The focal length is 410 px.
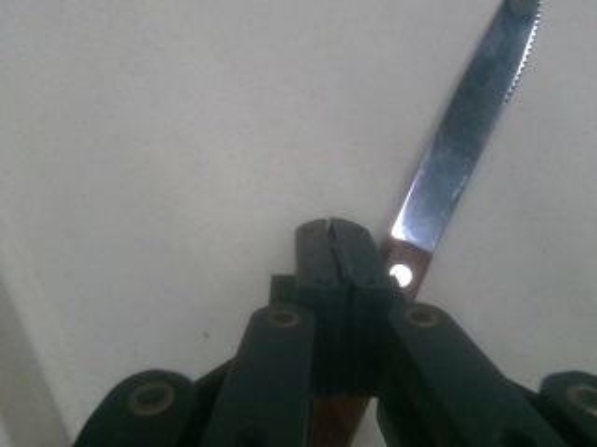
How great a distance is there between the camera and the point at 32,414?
0.374 ft

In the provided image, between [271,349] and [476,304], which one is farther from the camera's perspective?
[476,304]

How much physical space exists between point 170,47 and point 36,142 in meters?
0.054

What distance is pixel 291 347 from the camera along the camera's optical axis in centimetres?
6.4

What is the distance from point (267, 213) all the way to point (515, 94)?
0.087m

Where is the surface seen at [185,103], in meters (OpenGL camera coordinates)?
(-0.036, 0.039, -0.130)

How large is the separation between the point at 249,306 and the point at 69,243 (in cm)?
5.9

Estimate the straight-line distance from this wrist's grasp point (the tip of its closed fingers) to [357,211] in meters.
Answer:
0.019

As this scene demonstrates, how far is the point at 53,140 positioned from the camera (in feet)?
0.423

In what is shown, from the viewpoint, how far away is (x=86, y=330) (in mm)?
120

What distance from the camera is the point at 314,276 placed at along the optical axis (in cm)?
7.9

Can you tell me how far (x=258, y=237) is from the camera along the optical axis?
4.85 inches

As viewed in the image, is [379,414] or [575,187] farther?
[575,187]

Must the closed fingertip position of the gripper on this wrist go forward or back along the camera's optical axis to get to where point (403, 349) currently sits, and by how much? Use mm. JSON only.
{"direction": "back", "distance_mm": 48}

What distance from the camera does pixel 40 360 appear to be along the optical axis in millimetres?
119

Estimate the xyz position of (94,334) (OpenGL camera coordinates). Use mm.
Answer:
(-61, -33, -120)

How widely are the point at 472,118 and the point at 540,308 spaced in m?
0.060

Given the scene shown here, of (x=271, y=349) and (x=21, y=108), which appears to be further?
(x=21, y=108)

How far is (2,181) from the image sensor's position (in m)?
0.127

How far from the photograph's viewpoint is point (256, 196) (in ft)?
0.410

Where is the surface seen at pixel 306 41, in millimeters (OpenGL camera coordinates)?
(3, 60, -133)

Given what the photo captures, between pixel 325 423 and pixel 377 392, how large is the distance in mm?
22

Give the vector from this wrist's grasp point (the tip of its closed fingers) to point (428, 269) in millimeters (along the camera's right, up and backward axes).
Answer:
(32, -7, -8)

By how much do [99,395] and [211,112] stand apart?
0.093 m

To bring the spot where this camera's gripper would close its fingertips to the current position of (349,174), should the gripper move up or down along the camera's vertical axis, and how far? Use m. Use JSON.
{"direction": "up", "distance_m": 0.022}
